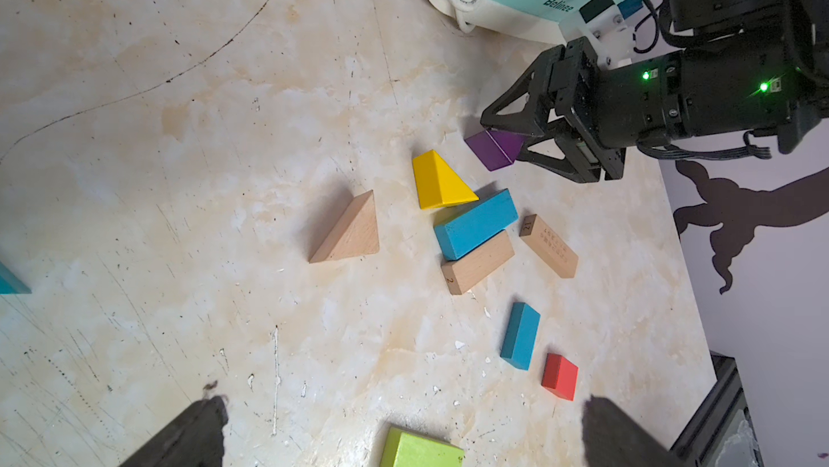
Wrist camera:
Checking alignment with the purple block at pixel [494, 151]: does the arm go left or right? Right
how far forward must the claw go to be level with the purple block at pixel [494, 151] 10.6 inches
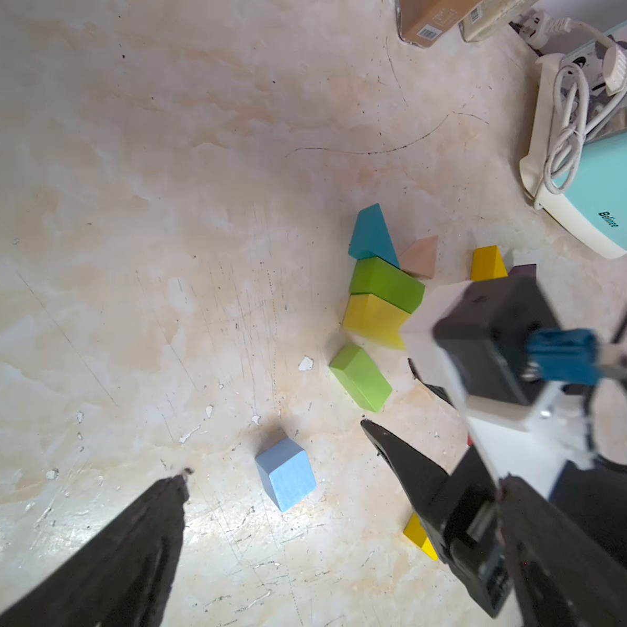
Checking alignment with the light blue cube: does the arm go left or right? Left
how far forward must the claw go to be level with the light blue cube 4.0 inches
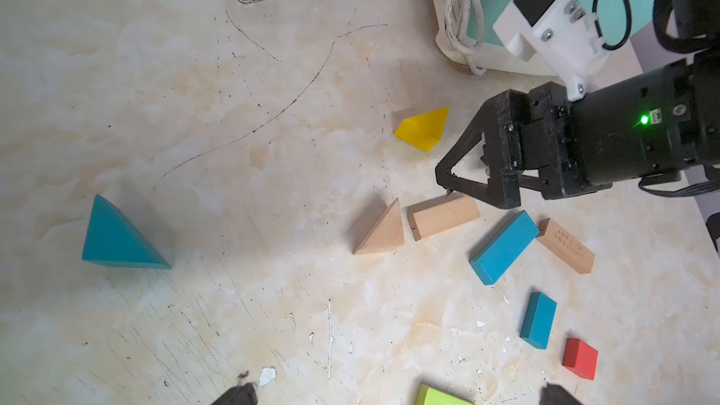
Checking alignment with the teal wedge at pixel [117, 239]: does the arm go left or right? Left
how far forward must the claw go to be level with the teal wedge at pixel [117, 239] 4.2 inches
